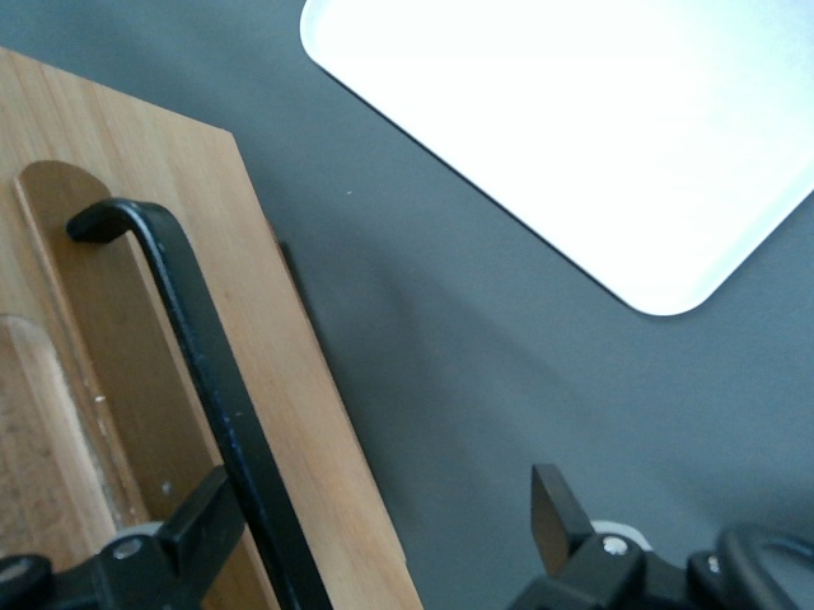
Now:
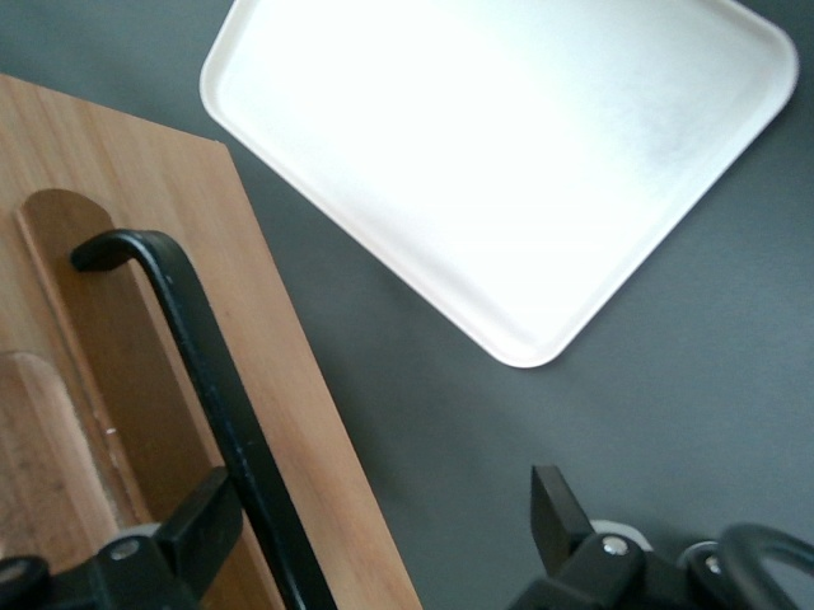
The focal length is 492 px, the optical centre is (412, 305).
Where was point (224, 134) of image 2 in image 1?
[327, 81]
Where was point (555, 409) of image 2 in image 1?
[700, 362]
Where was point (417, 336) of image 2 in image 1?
[541, 286]
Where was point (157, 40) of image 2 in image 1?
out of view
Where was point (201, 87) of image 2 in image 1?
[301, 30]
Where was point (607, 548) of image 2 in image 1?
on the gripper
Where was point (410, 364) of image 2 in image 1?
[531, 317]
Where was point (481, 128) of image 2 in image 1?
[622, 57]
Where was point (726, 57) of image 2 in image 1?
out of view
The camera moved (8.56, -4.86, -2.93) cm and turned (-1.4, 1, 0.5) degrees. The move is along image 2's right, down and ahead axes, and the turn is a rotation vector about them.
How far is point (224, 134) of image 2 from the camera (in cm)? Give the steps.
Same point in image 1: (327, 81)
Lens distortion: small
Corrected for the turn = (327, 81) rotated by (1.4, -1, -0.5) degrees = (315, 66)
Disparity in x = 315 - 224 = 91 px
Pixels from centre = 315 - 412 = -97 px
Depth = (focal length × move right - pixels from centre × move ahead) / disparity = (492 × 8.56 - (-97) × (-2.93)) / 91 = (4211.52 - 284.21) / 91 = 3927.31 / 91 = 43.2 cm
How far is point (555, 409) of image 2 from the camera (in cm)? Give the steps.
Same point in image 1: (700, 362)
Lens distortion: small
Corrected for the turn = (700, 362) rotated by (1.4, -1, -0.5) degrees = (688, 347)
Disparity in x = 688 - 555 = 133 px
Pixels from centre = 688 - 412 = 276 px
Depth = (focal length × move right - pixels from centre × move ahead) / disparity = (492 × 8.56 - 276 × (-2.93)) / 133 = (4211.52 - (-808.68)) / 133 = 5020.2 / 133 = 37.7 cm
